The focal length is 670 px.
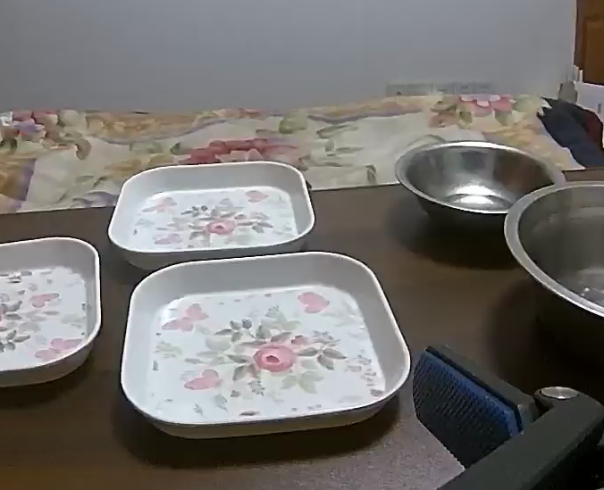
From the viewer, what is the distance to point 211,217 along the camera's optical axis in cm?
49.8

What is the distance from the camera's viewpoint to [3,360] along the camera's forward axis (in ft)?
1.12

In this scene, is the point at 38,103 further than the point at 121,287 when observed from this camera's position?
Yes

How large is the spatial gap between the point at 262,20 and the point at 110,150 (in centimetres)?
94.8

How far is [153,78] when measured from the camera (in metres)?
2.12

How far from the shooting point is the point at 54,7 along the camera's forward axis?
195.7cm

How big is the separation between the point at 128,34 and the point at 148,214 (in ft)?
5.65

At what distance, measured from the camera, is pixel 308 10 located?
207.7cm

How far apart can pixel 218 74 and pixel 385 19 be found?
59.0 centimetres

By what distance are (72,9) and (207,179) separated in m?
1.72

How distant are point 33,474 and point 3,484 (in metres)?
0.01

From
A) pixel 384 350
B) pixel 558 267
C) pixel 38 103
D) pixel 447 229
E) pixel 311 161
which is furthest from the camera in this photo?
pixel 38 103

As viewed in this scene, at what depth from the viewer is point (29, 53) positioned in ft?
6.61

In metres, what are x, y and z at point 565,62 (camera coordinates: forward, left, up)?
(2.251, -0.985, 0.644)

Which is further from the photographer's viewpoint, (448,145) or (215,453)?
(448,145)

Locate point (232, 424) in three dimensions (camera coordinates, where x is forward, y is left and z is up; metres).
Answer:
(0.286, 0.029, -0.080)

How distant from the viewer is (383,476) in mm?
276

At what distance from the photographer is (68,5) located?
77.27 inches

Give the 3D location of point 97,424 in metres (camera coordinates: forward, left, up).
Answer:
(0.305, 0.097, -0.089)

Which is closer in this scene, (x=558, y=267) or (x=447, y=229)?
(x=558, y=267)

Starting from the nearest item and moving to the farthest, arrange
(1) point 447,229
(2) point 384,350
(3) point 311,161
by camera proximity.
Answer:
1. (2) point 384,350
2. (1) point 447,229
3. (3) point 311,161

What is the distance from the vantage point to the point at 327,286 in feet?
1.34

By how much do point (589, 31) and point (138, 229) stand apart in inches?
82.71
